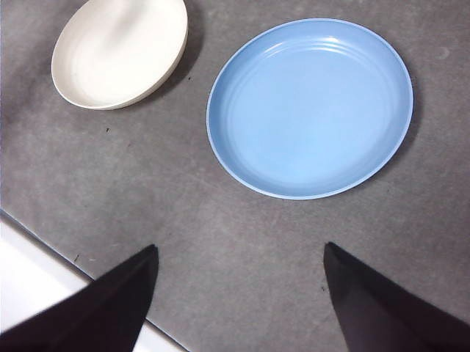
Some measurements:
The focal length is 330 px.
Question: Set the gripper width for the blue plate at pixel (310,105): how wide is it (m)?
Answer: 0.199 m.

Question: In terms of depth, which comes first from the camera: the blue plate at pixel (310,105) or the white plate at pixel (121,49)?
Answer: The blue plate.

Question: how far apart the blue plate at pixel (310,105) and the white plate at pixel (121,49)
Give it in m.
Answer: 0.267 m.

